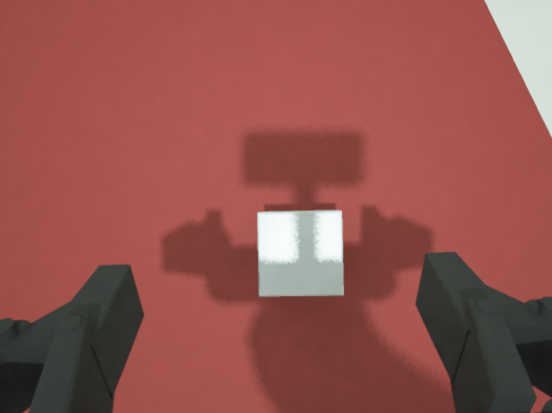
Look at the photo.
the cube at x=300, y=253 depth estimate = 21cm
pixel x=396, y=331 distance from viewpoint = 25cm
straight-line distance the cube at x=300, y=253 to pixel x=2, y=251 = 21cm
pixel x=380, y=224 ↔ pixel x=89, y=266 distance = 19cm
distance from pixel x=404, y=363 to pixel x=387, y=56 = 20cm
